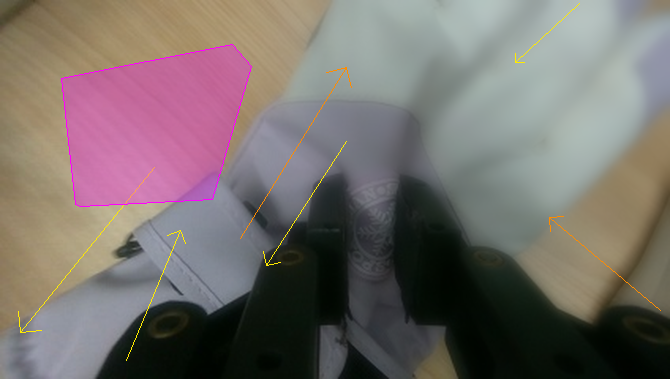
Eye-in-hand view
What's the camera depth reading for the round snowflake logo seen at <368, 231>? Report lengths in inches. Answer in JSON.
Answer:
{"answer_in": 4.1}
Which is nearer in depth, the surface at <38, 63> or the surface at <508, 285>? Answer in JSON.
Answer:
{"answer": "surface at <508, 285>"}
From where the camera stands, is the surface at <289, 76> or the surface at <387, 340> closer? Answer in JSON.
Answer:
{"answer": "surface at <387, 340>"}
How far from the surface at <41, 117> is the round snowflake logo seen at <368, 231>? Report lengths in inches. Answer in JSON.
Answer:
{"answer_in": 7.3}
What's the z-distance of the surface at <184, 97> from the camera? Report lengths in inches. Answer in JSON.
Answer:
{"answer_in": 7.1}
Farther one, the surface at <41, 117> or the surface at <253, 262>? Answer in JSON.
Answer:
{"answer": "surface at <41, 117>"}
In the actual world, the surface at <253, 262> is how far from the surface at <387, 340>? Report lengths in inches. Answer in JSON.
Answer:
{"answer_in": 2.0}
